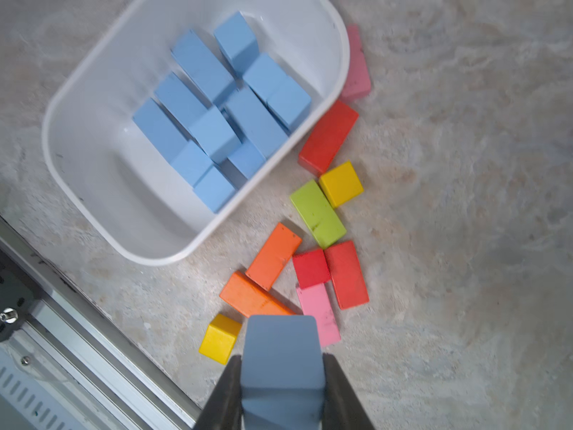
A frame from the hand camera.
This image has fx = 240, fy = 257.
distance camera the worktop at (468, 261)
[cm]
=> 25.0 centimetres or so.
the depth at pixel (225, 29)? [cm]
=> Estimated at 22.8 centimetres.
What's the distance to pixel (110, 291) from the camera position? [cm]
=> The depth is 26.0 centimetres.
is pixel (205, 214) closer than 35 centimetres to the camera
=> Yes
